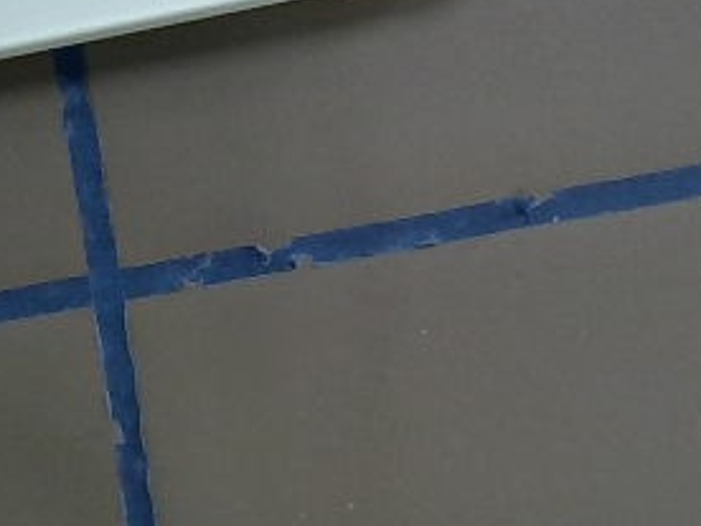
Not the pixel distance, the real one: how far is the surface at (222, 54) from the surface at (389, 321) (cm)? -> about 9.8 cm
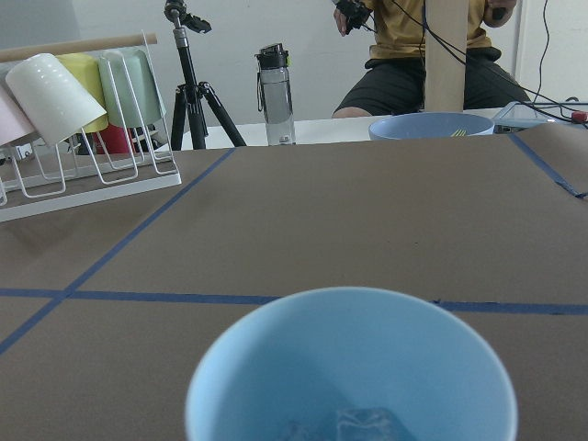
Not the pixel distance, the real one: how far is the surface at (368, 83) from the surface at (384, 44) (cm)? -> about 25.1 cm
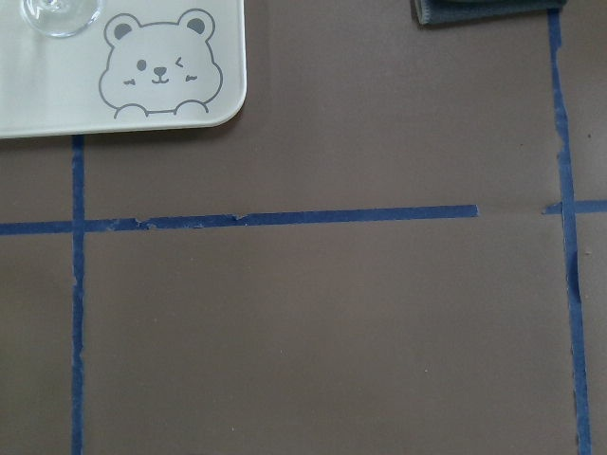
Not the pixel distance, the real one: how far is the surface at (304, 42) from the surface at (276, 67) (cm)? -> about 3.2 cm
